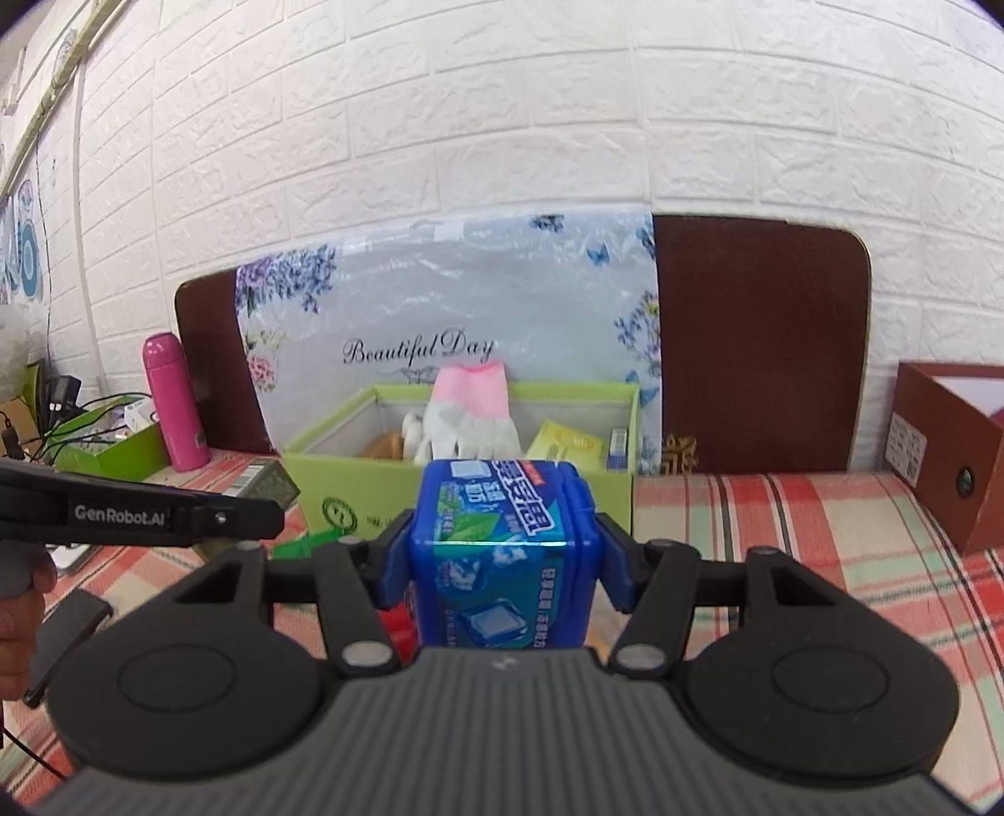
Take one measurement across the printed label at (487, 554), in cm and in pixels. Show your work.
True span: about 3.2 cm
Edges: (434, 554), (563, 554)
Apparent span = 563 - 434 = 129 px
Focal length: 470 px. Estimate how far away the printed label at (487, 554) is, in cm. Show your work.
Distance from the camera = focal length * true span / apparent span = 470 * 3.2 / 129 = 11.7 cm
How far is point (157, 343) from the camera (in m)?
0.511
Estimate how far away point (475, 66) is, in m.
0.369
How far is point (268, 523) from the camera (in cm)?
15.4
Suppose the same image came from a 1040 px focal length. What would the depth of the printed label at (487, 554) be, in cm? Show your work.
Distance from the camera = focal length * true span / apparent span = 1040 * 3.2 / 129 = 25.8 cm
